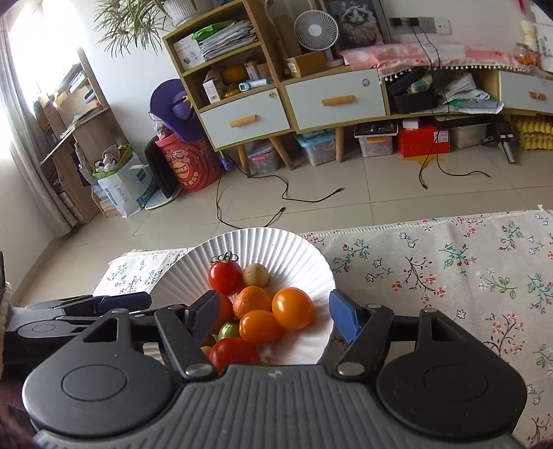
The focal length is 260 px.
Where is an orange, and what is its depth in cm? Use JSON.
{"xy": [252, 298], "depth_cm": 21.7}
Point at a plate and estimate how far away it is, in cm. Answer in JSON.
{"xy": [292, 261], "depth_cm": 24.5}
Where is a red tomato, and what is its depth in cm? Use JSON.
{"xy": [227, 351], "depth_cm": 16.8}
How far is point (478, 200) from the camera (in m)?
0.647
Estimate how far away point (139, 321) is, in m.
0.081
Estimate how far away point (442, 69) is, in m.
0.674
